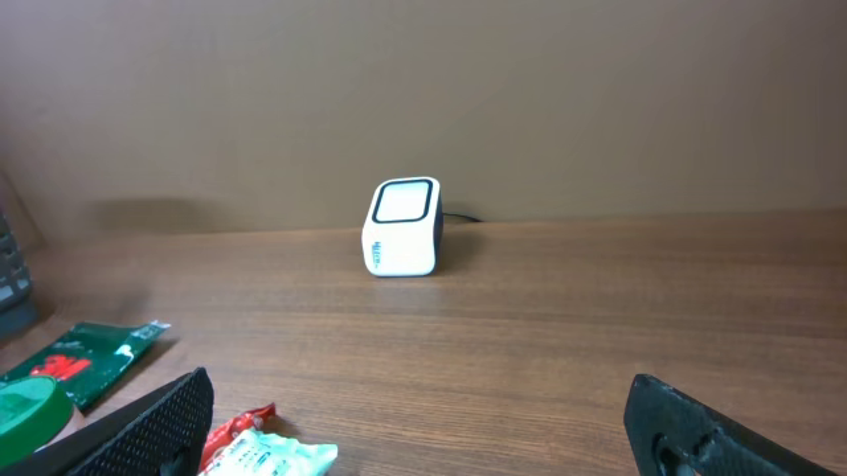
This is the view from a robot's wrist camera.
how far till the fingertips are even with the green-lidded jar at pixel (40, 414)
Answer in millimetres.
131 mm.
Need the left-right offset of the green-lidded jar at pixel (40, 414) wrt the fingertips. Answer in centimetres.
Left 24.8 cm.
